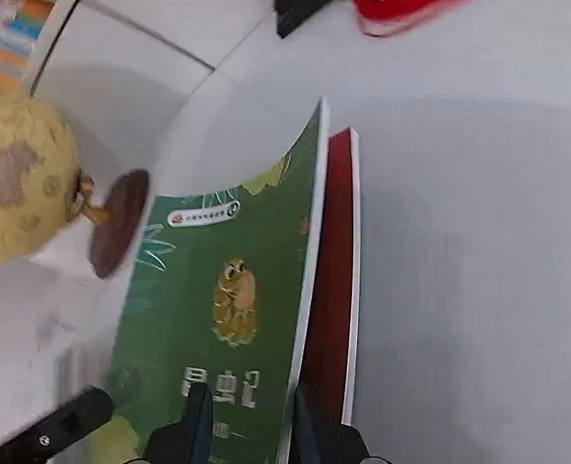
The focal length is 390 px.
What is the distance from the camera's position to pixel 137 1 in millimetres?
323

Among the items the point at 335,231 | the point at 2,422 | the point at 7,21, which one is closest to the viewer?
the point at 335,231

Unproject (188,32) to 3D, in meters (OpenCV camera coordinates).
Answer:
(-0.095, -0.216, 0.365)

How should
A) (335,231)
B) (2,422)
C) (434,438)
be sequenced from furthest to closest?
(2,422)
(335,231)
(434,438)

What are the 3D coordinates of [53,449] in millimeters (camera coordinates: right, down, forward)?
(-106, 97, 134)

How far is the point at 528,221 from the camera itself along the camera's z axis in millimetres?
117

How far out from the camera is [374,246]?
0.533ft

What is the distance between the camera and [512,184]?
12.6cm

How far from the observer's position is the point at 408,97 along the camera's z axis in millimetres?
179

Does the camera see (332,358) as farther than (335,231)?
No

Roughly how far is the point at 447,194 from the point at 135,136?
0.42m

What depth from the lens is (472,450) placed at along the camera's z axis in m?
0.10

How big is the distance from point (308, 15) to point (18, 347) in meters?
1.78

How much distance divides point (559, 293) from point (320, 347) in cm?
9.4

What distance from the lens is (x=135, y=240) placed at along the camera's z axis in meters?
0.38

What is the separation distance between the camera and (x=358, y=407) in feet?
0.45

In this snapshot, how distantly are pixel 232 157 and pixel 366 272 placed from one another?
0.16 meters

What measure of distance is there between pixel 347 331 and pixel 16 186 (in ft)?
1.01

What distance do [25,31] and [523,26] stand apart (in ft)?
1.60

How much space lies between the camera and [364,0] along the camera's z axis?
22.5cm

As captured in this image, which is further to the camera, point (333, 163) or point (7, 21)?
point (7, 21)

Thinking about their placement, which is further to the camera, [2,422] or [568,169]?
[2,422]

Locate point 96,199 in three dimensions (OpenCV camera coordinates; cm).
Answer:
(-28.0, -5.6, 53.1)
